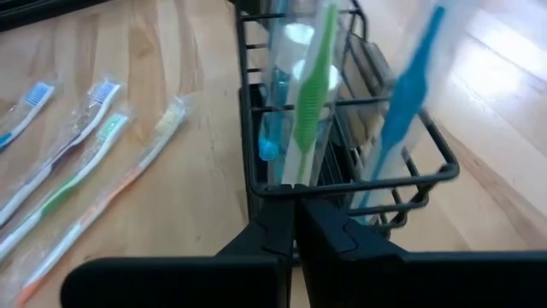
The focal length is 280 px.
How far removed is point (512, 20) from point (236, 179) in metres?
0.319

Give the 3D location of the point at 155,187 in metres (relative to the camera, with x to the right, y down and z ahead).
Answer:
(-0.095, 0.030, 0.227)

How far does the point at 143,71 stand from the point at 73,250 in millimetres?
202

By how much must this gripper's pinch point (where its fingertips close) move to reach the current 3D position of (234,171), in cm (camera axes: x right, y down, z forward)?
(-4.1, -0.2, 11.6)

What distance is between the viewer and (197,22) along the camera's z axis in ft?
1.192

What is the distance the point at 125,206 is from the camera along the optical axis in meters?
0.220

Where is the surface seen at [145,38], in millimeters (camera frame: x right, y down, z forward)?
(-164, -146, 359)

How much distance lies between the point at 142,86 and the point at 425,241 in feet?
0.990

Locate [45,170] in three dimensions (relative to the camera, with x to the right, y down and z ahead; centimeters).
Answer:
(-20.4, 1.8, 24.7)

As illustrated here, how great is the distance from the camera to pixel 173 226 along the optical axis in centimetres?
20.6

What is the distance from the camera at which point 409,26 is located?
0.297 m

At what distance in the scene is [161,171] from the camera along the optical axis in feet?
0.772

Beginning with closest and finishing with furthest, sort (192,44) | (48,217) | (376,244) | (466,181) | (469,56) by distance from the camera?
(376,244)
(466,181)
(48,217)
(469,56)
(192,44)

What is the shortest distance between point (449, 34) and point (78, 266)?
1.279 ft

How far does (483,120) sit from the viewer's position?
221mm

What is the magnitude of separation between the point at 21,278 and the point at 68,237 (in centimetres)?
3.8

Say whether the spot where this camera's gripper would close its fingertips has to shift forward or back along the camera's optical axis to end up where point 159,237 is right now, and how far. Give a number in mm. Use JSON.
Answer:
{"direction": "forward", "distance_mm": 93}

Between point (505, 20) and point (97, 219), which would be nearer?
point (97, 219)

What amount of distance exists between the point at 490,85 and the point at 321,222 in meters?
0.254

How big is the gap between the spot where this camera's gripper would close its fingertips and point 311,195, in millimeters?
15

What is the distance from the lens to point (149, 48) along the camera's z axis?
1.131 ft

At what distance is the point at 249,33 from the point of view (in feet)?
1.086

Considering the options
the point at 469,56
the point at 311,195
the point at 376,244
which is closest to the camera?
the point at 376,244

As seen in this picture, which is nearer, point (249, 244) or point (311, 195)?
point (249, 244)

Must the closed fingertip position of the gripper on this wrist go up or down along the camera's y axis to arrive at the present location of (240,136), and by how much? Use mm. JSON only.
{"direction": "up", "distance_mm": 32}

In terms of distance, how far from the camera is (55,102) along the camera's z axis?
0.310 metres

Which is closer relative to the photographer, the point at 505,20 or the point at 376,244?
the point at 376,244
